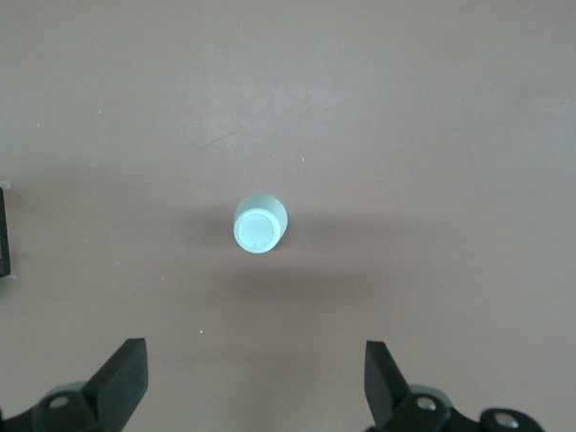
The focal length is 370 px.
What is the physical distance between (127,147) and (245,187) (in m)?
0.173

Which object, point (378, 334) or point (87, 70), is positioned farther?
point (378, 334)

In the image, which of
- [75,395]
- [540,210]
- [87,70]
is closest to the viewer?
[75,395]

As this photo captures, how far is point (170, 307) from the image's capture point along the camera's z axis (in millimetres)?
552

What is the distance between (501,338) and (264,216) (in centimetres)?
41.8

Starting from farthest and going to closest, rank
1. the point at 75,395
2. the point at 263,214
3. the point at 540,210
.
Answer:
the point at 540,210 → the point at 263,214 → the point at 75,395

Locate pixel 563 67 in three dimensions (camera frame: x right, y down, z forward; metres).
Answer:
(0.372, -0.201, 0.501)

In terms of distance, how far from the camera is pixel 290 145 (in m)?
0.515

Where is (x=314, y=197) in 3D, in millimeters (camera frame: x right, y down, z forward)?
(37, -27, 527)

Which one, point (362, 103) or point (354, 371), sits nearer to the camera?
point (362, 103)

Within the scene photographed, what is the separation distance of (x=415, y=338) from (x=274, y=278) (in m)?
0.234

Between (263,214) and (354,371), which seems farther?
(354,371)

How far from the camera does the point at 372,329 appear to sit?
56.1 centimetres

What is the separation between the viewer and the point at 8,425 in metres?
0.103

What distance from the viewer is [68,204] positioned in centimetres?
52.5

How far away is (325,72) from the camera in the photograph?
499 millimetres

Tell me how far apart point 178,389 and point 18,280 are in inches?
11.36

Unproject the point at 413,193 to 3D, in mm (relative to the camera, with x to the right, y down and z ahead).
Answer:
(177, -32, 527)

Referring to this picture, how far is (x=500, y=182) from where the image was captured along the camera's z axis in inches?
20.71

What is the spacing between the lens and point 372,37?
19.36 inches

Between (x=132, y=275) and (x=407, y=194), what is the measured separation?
0.416 meters

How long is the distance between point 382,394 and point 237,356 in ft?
1.585

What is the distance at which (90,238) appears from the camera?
1.750 feet
